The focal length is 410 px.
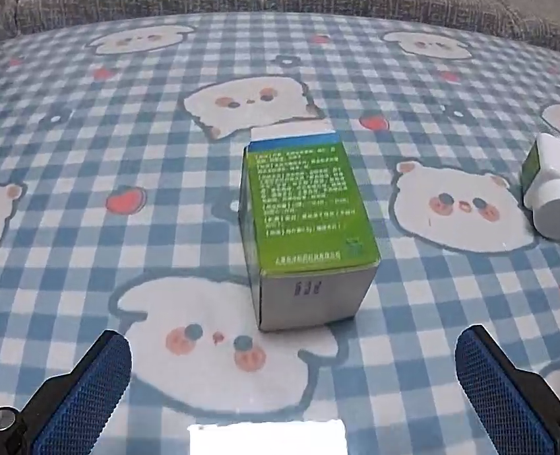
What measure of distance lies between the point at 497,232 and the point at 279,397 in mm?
168

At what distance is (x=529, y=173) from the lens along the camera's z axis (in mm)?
240

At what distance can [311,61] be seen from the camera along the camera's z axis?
1.202ft

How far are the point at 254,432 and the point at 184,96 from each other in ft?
0.85

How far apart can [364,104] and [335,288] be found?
0.21m

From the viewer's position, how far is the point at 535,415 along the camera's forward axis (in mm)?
66

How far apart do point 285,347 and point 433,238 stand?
0.360ft

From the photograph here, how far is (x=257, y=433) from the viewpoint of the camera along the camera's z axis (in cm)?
15.1

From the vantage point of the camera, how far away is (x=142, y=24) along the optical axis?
431mm

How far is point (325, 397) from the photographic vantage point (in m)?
0.16

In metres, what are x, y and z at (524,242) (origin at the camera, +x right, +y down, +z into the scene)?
(0.156, 0.010, 0.226)

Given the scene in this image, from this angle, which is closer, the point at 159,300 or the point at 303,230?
the point at 303,230

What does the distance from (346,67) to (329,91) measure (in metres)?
0.06

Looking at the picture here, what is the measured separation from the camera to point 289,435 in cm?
15.1

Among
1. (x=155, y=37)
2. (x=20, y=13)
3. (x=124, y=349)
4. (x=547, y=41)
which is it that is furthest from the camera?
(x=547, y=41)

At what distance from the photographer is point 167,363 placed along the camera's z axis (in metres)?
0.17

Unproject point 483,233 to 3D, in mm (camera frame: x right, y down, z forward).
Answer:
(126, 4, 230)

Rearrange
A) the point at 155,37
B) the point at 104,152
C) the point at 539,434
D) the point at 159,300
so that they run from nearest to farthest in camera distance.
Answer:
the point at 539,434 → the point at 159,300 → the point at 104,152 → the point at 155,37

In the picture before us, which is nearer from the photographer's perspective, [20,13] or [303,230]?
[303,230]

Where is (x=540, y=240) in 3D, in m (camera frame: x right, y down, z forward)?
(0.171, 0.009, 0.228)

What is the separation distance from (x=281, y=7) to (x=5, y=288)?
31.90 inches

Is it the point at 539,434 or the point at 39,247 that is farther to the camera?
the point at 39,247

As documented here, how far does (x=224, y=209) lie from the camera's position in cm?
23.3
